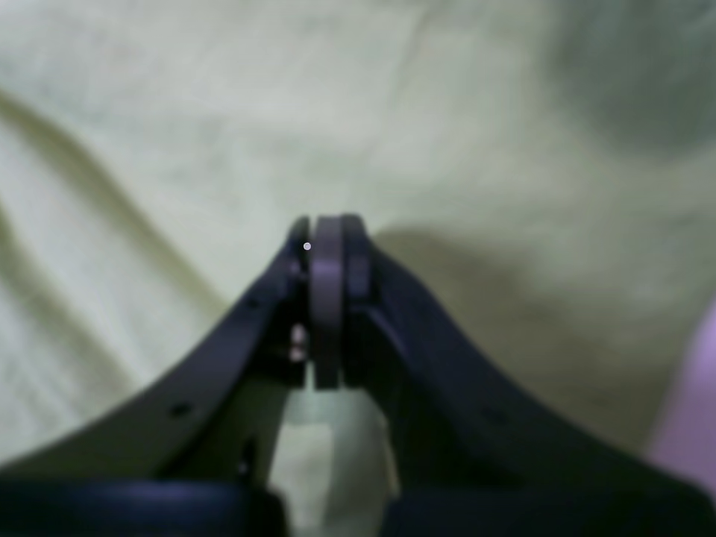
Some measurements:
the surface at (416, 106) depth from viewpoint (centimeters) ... 13.7
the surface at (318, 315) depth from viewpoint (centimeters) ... 8.8
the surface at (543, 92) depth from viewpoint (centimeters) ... 13.2
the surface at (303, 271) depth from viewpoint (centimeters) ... 9.3
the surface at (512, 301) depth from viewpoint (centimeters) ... 13.1
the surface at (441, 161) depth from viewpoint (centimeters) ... 13.6
